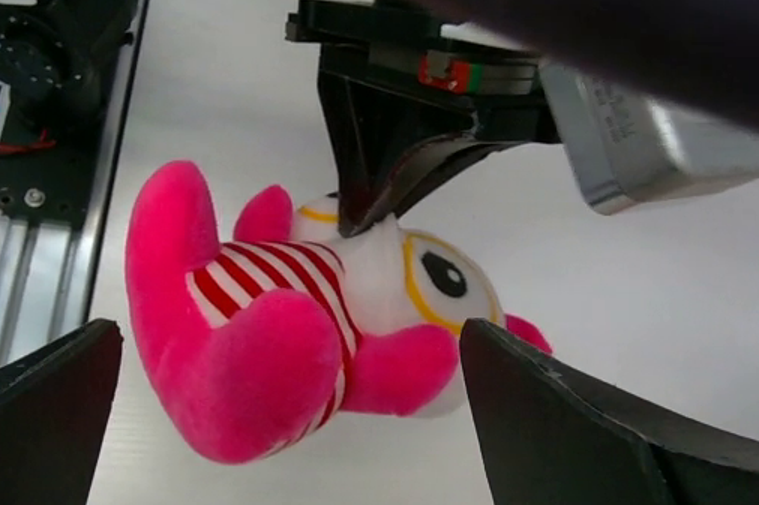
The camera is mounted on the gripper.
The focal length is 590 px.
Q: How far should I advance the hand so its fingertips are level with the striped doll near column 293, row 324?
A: approx. 1.5 cm
